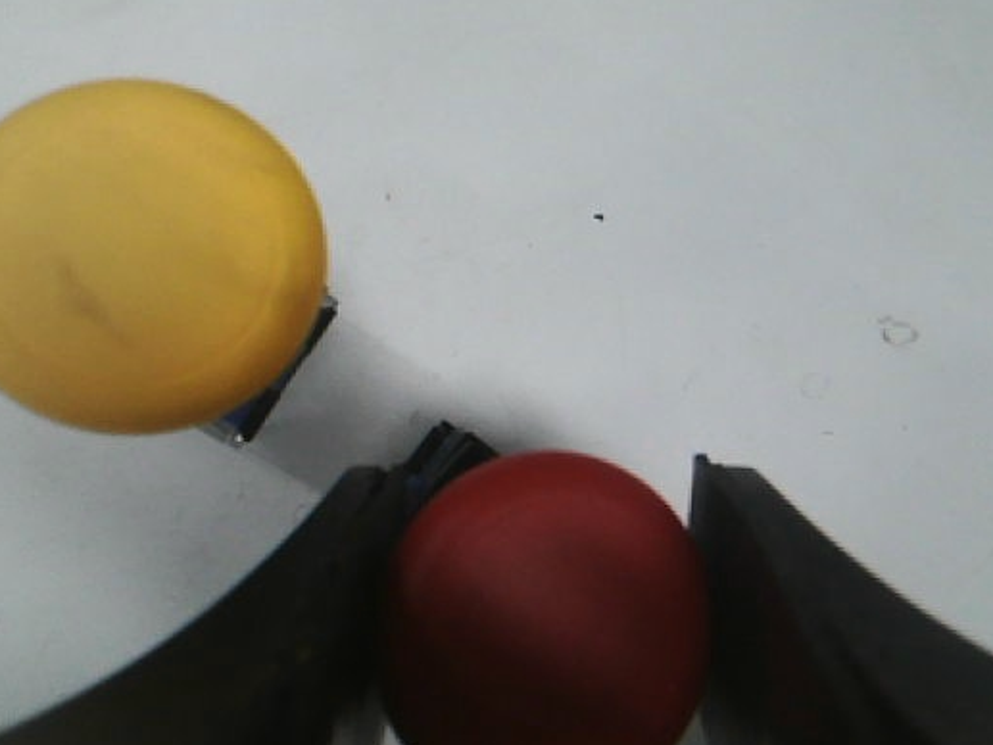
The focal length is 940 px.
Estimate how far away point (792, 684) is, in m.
0.087
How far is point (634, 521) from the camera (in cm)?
10.7
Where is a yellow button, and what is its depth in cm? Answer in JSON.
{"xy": [129, 233], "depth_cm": 9.8}
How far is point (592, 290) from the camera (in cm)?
19.0
